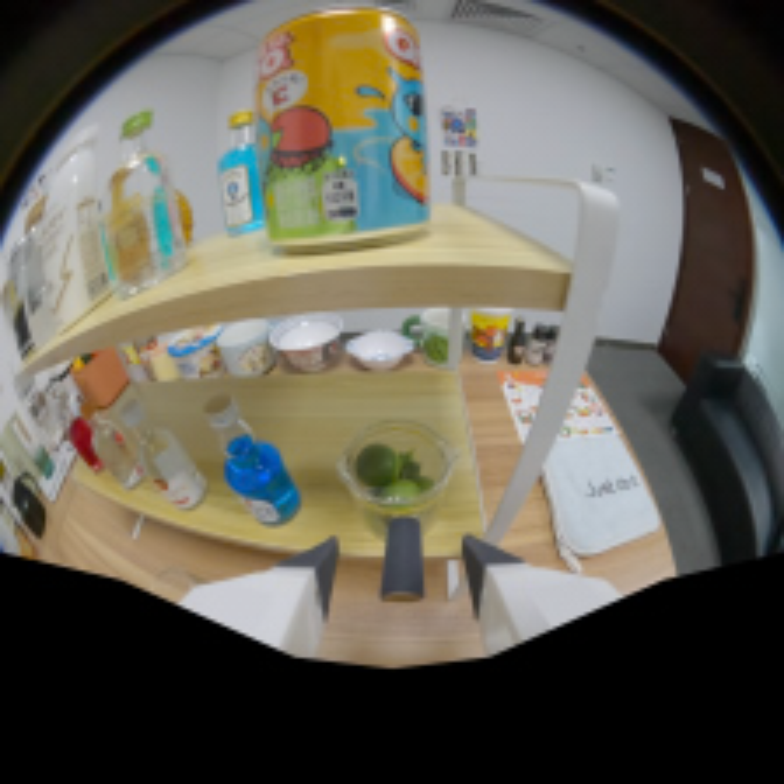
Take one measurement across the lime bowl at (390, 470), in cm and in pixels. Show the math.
Real size ~ 5.7 cm
Edge pixels: (366, 508), (440, 434)
Size in the image = sqrt((440 - 366)**2 + (508 - 434)**2) = 105 px
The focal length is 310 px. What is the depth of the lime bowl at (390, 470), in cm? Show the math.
Distance = focal length * real size / size in the image = 310 * 5.7 / 105 = 16.8 cm
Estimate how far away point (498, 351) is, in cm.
58.0
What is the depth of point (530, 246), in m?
0.081
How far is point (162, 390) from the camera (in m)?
0.330
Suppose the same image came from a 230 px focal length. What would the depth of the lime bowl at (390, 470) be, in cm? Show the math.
Distance = focal length * real size / size in the image = 230 * 5.7 / 105 = 12.5 cm
